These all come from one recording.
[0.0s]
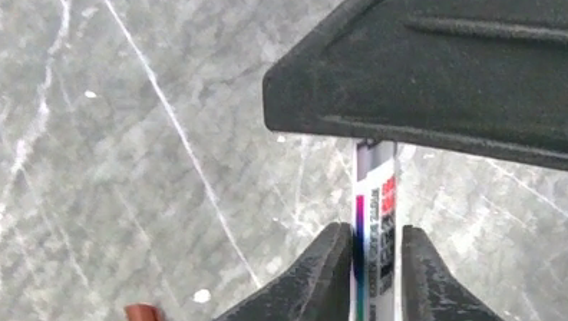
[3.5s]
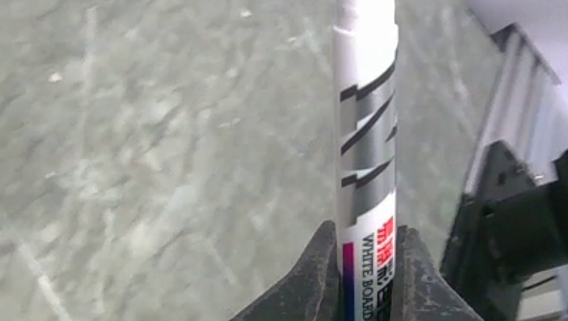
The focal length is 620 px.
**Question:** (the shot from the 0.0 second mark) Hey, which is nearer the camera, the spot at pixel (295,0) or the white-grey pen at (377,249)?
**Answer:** the white-grey pen at (377,249)

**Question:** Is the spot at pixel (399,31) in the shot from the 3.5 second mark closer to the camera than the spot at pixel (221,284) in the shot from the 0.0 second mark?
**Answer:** no

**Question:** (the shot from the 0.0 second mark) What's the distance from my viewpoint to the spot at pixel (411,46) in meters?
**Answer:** 0.115 meters

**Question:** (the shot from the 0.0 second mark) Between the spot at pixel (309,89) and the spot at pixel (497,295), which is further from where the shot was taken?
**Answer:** the spot at pixel (497,295)

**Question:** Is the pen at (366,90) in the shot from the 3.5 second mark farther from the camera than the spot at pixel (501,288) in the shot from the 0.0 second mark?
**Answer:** no

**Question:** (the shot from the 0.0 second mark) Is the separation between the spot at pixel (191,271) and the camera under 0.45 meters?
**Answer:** yes

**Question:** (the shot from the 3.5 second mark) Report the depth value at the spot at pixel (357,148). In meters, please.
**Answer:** 0.095 meters

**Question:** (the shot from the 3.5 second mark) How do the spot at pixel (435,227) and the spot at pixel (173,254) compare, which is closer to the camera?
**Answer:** the spot at pixel (173,254)

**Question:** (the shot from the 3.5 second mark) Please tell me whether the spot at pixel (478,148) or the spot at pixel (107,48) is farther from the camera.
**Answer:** the spot at pixel (478,148)

